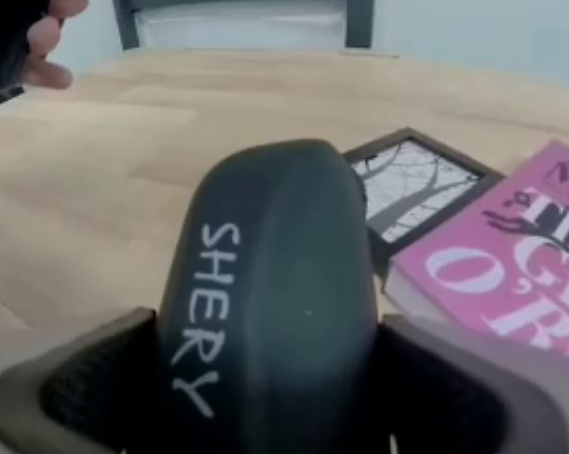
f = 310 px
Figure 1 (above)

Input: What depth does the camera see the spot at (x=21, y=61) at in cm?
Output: About 9.4 centimetres.
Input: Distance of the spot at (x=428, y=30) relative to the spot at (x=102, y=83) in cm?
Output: About 90.0 centimetres.
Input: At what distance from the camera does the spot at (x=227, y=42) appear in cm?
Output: About 98.0 centimetres.
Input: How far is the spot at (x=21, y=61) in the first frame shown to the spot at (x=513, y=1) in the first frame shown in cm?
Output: About 111.6 centimetres.
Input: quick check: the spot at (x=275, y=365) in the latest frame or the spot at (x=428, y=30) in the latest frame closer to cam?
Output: The spot at (x=275, y=365) in the latest frame.
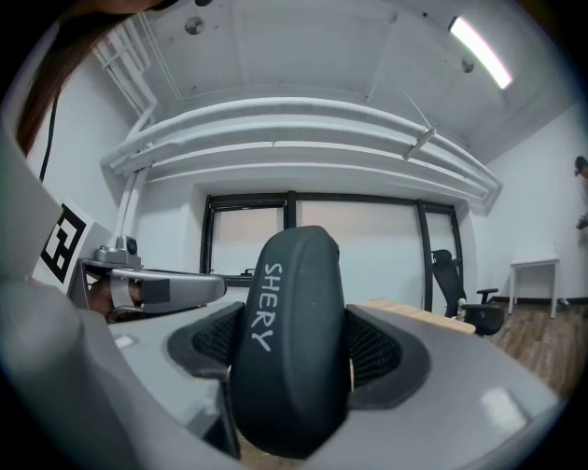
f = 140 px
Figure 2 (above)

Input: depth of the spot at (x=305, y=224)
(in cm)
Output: About 145.5 centimetres.
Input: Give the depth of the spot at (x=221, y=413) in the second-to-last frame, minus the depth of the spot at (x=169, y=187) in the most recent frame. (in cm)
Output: -104.2 centimetres.
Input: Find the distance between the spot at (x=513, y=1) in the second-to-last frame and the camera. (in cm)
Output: About 64.7 centimetres.
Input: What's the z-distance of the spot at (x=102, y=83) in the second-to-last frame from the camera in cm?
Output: About 50.6 centimetres.
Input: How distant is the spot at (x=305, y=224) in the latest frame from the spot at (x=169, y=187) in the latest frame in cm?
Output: About 147.2 centimetres.
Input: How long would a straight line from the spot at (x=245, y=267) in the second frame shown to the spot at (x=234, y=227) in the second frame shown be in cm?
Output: About 43.1 centimetres.
